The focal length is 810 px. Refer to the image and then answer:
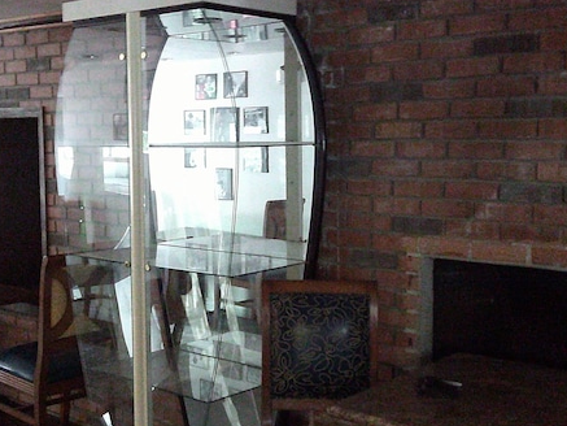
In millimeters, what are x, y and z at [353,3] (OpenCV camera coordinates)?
(268, -801, 3089)

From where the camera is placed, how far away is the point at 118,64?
305cm

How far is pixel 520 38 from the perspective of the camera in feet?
8.84

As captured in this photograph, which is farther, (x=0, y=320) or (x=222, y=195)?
(x=0, y=320)

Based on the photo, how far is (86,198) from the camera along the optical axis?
3335 mm

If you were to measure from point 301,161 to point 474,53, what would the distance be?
80 cm

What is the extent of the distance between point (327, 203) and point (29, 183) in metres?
2.48

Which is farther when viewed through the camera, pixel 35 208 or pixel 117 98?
pixel 35 208

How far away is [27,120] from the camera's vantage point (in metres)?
4.82

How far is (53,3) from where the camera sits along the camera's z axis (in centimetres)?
375

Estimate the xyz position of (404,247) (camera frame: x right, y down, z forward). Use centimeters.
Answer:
(45, 13, 304)

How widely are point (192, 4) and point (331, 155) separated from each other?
831mm

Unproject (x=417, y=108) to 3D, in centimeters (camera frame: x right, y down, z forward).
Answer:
(49, -38, 296)

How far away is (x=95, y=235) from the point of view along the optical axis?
3.29 metres

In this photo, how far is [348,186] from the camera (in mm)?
3181

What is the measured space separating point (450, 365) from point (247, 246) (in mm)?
906

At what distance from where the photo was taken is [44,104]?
14.2ft

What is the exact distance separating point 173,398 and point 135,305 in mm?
407

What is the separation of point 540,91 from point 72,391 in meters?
2.57

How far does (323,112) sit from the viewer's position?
317 centimetres

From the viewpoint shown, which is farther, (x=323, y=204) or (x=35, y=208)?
(x=35, y=208)
